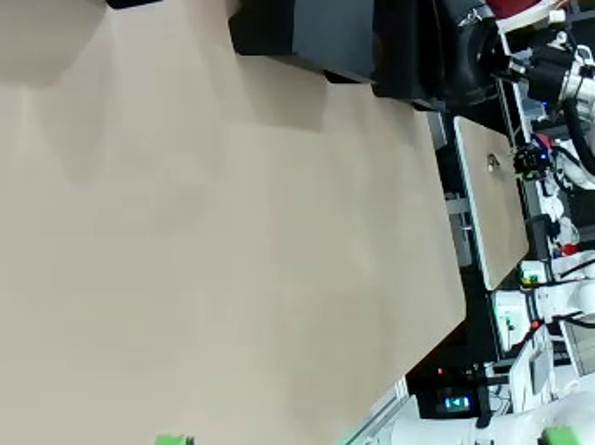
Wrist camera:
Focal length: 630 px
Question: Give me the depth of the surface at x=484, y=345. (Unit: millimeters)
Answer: 2081

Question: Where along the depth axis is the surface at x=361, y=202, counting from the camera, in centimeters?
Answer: 82.4

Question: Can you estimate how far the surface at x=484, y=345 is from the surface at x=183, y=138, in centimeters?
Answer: 180.6

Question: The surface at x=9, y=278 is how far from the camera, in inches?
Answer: 13.1

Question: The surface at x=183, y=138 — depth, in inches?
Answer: 19.9

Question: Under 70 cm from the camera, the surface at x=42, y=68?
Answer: yep

